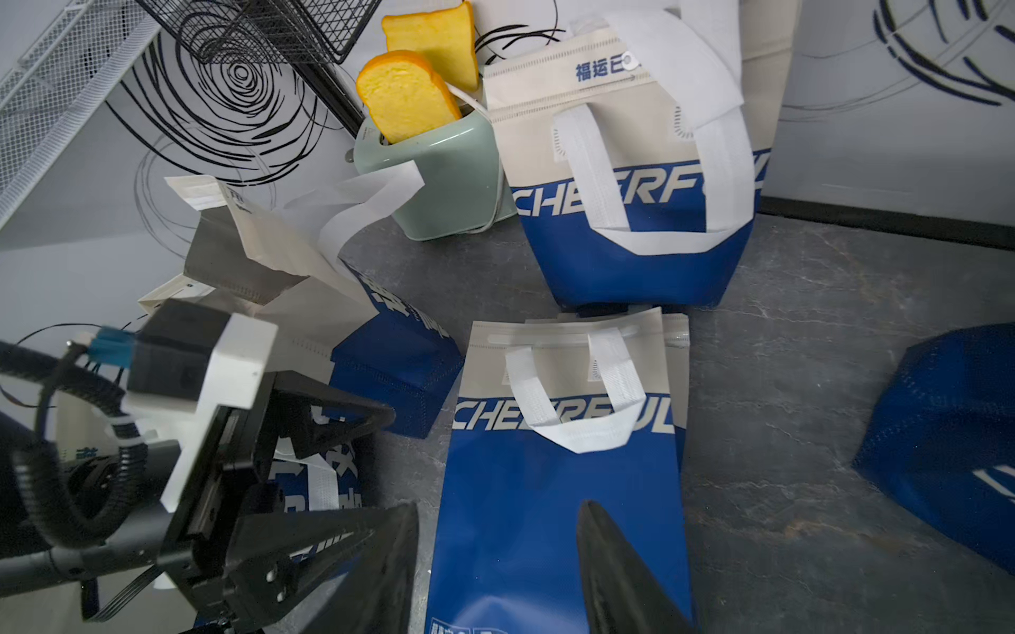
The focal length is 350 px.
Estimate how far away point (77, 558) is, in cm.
16.6
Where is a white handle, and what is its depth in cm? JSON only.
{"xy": [590, 434], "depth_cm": 26.8}
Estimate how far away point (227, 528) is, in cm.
18.2
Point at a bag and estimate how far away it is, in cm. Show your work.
Position in the image: (615, 109)
Endpoints: (500, 152), (769, 152)
Size in pixels = 769 - 500 = 269 px
Actual size ≈ 17.9 cm
Distance from the camera = focal length · actual size / size in pixels = 350 · 17.9 / 269 = 23.3 cm
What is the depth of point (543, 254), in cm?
37.1
